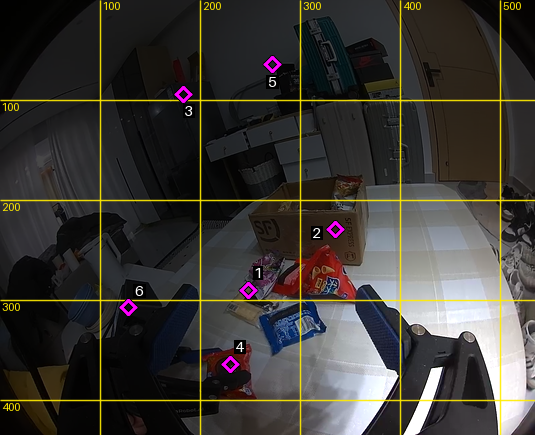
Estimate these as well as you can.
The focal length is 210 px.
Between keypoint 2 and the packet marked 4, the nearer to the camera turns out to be the packet marked 4.
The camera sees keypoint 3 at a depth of 1533 mm.
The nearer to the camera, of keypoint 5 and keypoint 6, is keypoint 6.
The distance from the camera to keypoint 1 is 332 mm.
